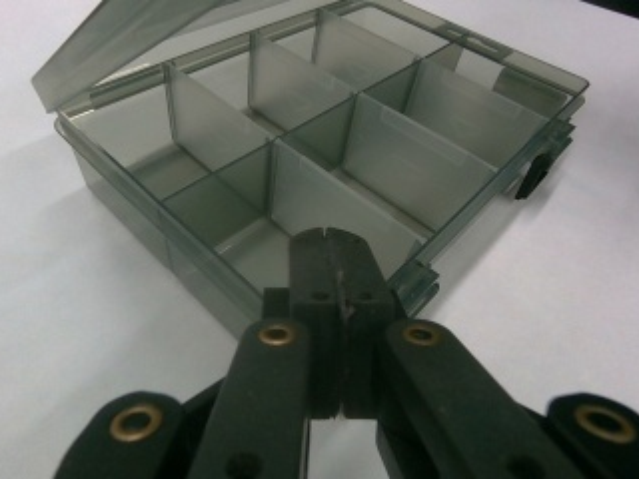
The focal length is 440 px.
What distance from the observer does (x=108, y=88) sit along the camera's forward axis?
0.159m

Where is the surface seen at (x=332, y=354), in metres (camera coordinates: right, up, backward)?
(0.002, -0.021, -0.078)

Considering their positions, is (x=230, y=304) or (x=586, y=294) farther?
(x=586, y=294)

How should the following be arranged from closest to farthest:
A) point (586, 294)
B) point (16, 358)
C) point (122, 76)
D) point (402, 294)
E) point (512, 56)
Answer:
point (402, 294)
point (16, 358)
point (122, 76)
point (586, 294)
point (512, 56)

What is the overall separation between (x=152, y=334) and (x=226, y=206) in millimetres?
51

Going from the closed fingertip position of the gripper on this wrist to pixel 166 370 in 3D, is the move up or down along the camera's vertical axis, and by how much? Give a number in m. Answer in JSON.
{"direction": "down", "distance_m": 0.034}

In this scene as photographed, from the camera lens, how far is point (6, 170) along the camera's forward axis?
0.177 metres

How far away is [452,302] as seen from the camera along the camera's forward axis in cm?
16.9

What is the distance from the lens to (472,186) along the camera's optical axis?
0.169 metres

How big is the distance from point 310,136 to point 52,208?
10.9 cm

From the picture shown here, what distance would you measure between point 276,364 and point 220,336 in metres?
0.087

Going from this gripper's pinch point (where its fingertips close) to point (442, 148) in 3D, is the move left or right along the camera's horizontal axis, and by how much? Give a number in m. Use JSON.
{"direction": "right", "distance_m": 0.047}

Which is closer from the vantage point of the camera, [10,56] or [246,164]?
[246,164]

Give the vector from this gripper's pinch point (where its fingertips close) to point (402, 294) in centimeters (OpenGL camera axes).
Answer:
(2.0, -0.5, 1.0)

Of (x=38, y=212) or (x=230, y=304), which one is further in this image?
(x=38, y=212)

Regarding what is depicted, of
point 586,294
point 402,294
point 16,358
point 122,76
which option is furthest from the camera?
point 586,294

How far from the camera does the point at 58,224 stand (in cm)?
16.3

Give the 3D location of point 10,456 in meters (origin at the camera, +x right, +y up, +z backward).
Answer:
(-0.085, -0.060, -0.111)

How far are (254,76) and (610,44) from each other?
0.996 feet

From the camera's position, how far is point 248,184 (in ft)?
0.509

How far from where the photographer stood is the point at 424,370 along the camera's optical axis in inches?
2.48

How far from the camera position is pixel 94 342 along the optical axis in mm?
136

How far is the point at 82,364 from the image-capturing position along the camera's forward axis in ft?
0.428

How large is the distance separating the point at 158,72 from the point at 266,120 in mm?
65

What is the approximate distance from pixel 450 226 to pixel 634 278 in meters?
0.119

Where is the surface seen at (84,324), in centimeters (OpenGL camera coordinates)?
(-7.9, -2.9, -13.9)

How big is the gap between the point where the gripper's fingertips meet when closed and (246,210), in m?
0.062
